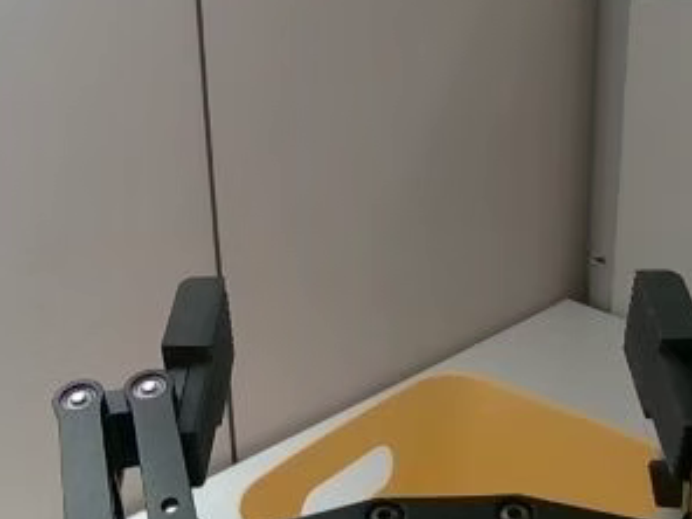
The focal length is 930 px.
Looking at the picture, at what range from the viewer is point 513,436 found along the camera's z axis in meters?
0.59

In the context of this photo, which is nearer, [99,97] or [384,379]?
[99,97]

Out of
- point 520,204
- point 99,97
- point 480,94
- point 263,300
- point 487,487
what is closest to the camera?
point 99,97

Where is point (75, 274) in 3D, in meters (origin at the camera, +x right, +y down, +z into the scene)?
(-0.167, 0.009, 0.586)

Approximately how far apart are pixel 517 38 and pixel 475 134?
0.09m

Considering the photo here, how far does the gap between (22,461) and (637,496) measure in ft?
1.25

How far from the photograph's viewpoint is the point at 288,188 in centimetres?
67.4

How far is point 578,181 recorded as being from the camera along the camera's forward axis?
905mm

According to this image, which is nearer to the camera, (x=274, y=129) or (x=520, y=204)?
(x=274, y=129)

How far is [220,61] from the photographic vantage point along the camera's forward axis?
60.1 cm

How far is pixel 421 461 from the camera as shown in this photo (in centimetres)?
61.0

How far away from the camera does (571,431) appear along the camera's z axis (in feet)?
1.81

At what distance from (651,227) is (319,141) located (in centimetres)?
38.0

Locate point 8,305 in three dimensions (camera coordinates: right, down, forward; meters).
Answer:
(-0.201, 0.027, 0.564)

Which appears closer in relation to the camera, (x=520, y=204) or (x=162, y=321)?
(x=162, y=321)

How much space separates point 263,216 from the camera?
66.8 centimetres

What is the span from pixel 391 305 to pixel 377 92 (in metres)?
0.19

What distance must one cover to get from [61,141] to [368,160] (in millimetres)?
247

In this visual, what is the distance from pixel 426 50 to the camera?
0.71 metres

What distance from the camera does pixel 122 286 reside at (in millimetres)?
611

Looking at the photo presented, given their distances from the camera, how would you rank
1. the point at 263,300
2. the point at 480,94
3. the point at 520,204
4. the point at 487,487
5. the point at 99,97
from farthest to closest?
1. the point at 520,204
2. the point at 480,94
3. the point at 263,300
4. the point at 487,487
5. the point at 99,97

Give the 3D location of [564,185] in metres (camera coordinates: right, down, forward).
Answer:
(0.215, -0.072, 0.893)

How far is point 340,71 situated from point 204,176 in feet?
0.42
